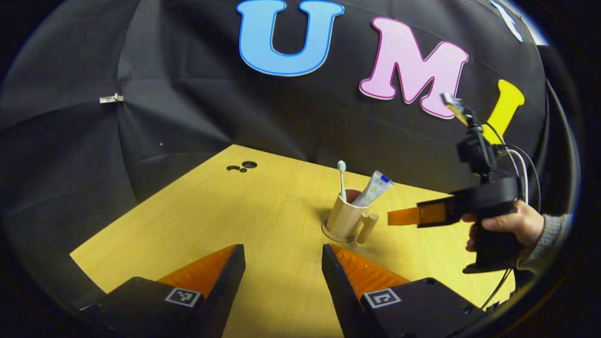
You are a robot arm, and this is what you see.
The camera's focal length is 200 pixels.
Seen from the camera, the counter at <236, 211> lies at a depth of 42.9 cm.
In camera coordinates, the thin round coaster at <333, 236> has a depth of 41.0 cm.
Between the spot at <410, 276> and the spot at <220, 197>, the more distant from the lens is the spot at <220, 197>.
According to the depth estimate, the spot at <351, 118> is 61.6 cm from the camera.
